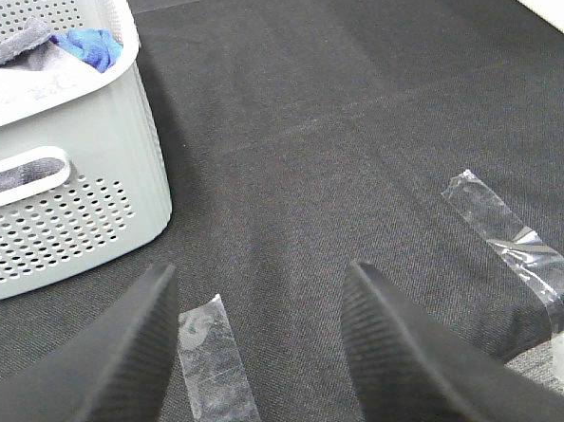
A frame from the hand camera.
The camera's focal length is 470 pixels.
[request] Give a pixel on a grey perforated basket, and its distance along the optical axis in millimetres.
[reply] (80, 212), 367 millimeters
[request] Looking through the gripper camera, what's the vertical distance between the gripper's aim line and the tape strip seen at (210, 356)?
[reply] 195 millimeters down.
